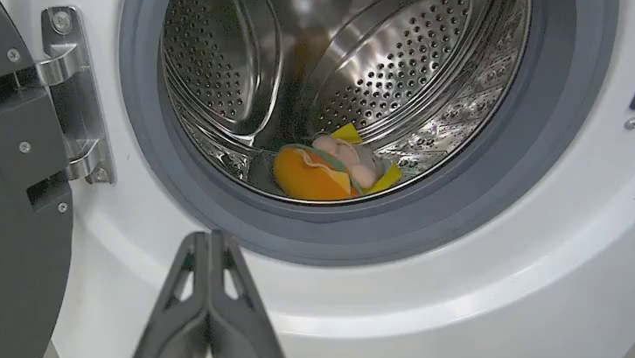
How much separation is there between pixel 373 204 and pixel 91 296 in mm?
307

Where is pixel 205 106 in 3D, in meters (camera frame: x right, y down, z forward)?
(-0.189, -0.123, 0.707)

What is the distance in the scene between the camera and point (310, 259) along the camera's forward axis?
0.409m

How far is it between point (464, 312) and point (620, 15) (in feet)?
0.858

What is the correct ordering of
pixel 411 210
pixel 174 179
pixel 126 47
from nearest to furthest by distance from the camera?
1. pixel 126 47
2. pixel 174 179
3. pixel 411 210

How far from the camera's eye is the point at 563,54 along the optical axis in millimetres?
337

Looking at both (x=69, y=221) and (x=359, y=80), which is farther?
(x=359, y=80)

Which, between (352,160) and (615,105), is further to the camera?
(352,160)

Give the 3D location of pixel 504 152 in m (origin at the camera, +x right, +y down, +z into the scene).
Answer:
(0.147, -0.020, 0.392)

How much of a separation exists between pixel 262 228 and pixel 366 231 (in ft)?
0.327

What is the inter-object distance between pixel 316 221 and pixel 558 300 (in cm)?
22.8

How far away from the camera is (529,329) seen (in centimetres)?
44.5

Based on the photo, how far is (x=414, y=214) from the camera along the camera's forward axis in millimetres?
424

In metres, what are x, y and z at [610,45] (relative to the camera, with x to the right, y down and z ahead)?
(0.187, -0.086, 0.328)

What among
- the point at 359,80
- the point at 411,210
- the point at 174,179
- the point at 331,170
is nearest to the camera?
the point at 174,179

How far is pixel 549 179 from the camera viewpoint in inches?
15.04

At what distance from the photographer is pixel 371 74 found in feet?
2.311

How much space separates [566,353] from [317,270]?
0.872 ft

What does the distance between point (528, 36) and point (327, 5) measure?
349mm

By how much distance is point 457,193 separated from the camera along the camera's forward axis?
1.353 feet

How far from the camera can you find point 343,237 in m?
0.416

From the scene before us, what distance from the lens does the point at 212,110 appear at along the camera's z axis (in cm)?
71.5

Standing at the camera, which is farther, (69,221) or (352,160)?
(352,160)
